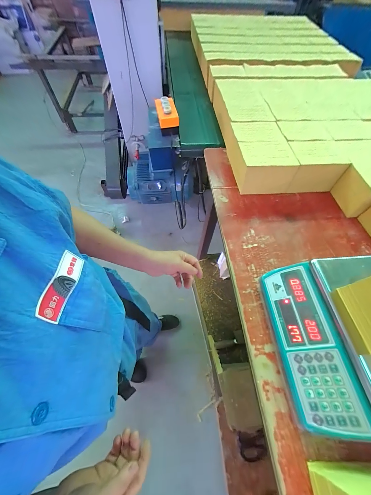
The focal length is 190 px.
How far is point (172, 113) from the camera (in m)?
0.716
